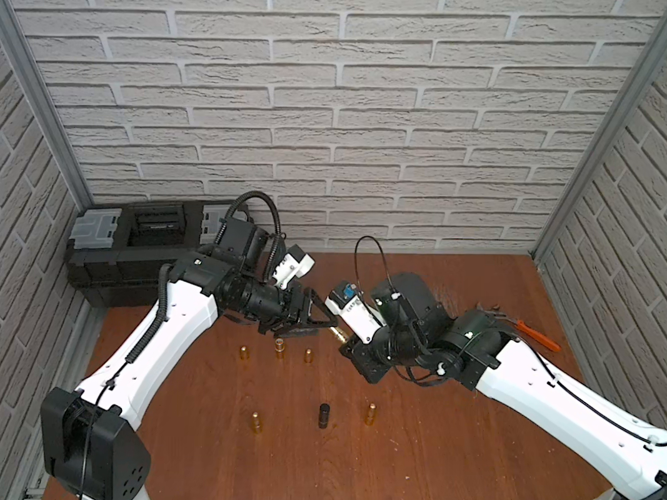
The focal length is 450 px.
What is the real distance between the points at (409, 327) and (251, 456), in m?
0.478
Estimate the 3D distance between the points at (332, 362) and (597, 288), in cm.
62.9
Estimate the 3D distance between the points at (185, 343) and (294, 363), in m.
0.503
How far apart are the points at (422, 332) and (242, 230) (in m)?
0.283
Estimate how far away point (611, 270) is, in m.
0.986
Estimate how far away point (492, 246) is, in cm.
126.1
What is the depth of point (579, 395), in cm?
46.1
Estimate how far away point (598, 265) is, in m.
1.030
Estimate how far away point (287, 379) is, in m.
0.990
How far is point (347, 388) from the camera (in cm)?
97.4
